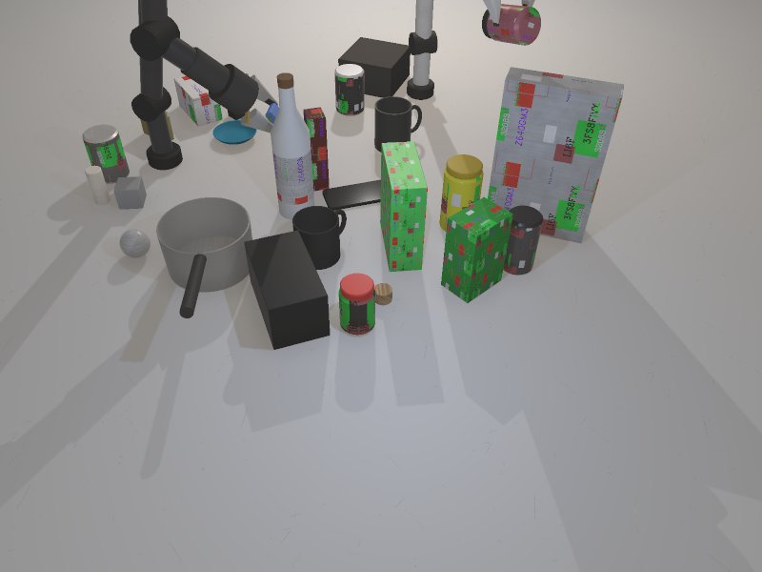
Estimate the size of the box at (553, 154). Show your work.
Real span ≈ 32.5 cm
Opposite edges: (541, 235), (565, 75)
Span in the image = √((565 − 541)² + (235 − 75)²) = 162 px
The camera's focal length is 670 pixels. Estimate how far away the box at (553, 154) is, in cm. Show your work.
Depth = focal length × real span / span in the image = 670 × 32.5 / 162 = 134.4 cm
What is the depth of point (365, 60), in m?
1.764
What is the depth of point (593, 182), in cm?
125.8
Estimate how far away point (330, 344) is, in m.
1.149
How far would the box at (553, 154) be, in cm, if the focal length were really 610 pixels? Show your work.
Depth = focal length × real span / span in the image = 610 × 32.5 / 162 = 122.4 cm
